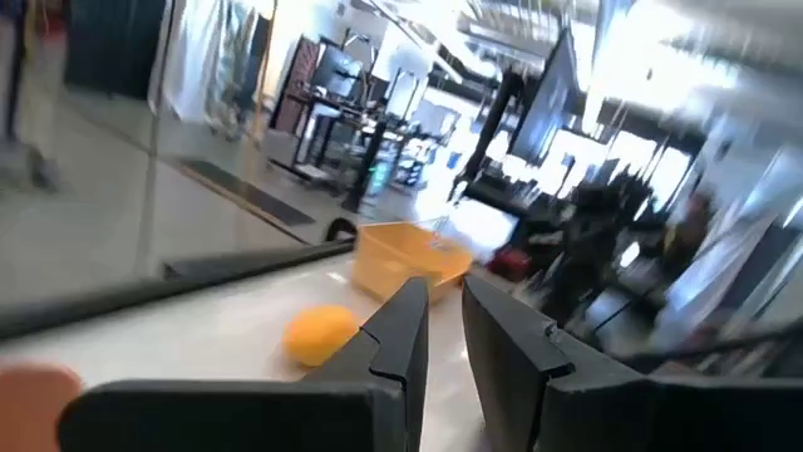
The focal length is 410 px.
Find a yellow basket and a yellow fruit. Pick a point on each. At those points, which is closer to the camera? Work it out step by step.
Yellow basket: pixel (399, 261), depth ≈ 56.0 cm
Yellow fruit: pixel (321, 328), depth ≈ 37.5 cm
Compare the depths: 37.5 < 56.0
Closer: yellow fruit
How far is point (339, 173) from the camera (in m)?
4.916
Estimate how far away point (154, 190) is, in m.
3.052
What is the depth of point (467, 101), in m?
4.449
